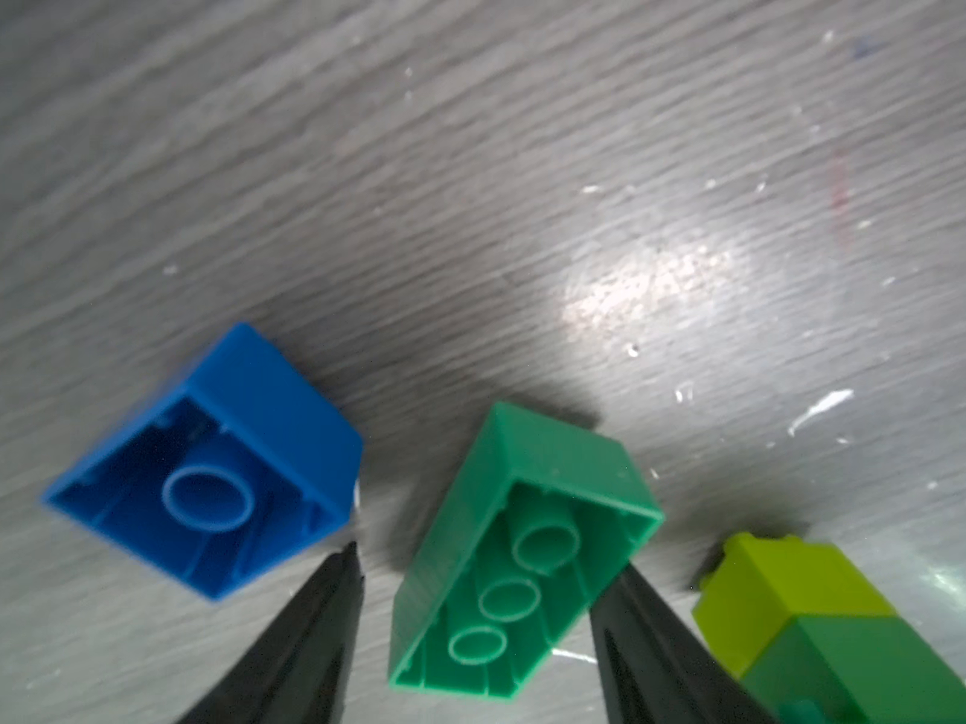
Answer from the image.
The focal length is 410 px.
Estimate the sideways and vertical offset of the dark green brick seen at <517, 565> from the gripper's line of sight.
10 mm right, 19 mm up

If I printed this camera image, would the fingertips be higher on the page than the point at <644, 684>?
yes

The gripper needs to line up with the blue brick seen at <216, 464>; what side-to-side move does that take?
37 mm left

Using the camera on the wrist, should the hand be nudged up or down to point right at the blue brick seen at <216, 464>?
up

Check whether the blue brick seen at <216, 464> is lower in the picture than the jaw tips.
no

